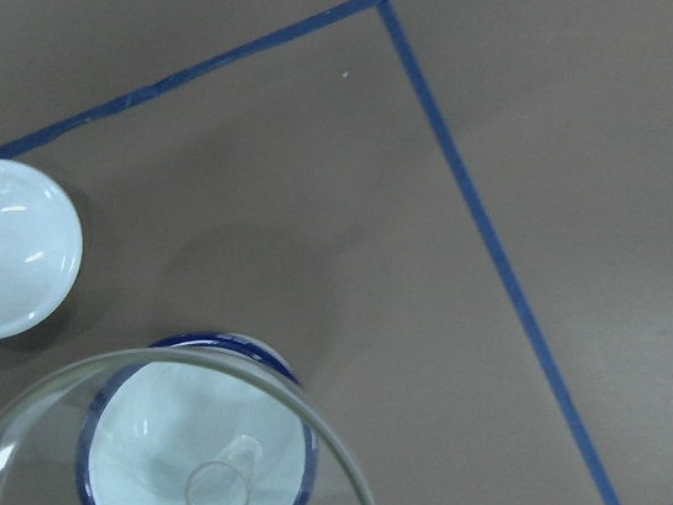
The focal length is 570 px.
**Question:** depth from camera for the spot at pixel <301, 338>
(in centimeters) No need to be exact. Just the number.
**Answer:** 36

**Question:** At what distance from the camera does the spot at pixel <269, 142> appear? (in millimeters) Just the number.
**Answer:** 371

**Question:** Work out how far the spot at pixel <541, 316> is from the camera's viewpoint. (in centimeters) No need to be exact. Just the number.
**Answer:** 37

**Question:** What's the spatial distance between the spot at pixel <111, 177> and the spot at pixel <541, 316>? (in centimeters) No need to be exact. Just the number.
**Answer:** 29

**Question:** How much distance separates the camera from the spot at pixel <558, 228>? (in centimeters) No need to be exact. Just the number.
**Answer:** 38

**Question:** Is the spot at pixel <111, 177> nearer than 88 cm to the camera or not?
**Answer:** Yep

